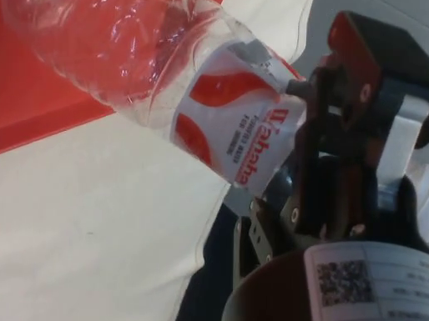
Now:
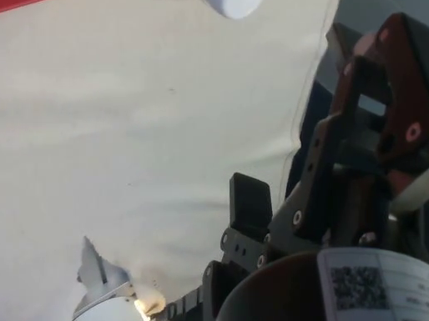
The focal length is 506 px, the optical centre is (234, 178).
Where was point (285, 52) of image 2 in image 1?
[203, 179]
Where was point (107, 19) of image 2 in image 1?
[34, 171]
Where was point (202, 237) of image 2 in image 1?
out of view
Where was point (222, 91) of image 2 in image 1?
[140, 225]
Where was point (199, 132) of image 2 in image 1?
[108, 271]
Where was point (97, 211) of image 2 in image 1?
out of view
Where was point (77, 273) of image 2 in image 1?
out of view
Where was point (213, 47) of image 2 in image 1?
[140, 184]
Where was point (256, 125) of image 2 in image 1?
[165, 252]
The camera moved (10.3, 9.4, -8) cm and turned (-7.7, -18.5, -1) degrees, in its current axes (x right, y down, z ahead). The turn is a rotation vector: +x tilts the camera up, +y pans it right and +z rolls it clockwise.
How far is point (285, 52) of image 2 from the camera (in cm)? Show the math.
Match in image 1: (203, 179)
Lens distortion: small
Corrected for the turn = (203, 179) rotated by (7.7, 18.5, 1) degrees = (371, 110)
Disparity in x = 371 - 285 = 86 px
Pixels from centre = 371 - 234 = 137 px
Depth = (focal length × move right - pixels from centre × move ahead) / disparity = (506 × 10.3 - 137 × (-8)) / 86 = (5211.8 - (-1096)) / 86 = 6307.8 / 86 = 73.3 cm
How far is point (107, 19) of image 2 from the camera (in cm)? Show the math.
Match in image 1: (34, 171)
Lens distortion: small
Corrected for the turn = (34, 171) rotated by (7.7, 18.5, 1) degrees = (207, 103)
Disparity in x = 207 - 107 = 100 px
Pixels from centre = 207 - 234 = -27 px
Depth = (focal length × move right - pixels from centre × move ahead) / disparity = (506 × 10.3 - (-27) × (-8)) / 100 = (5211.8 - 216) / 100 = 4995.8 / 100 = 50.0 cm
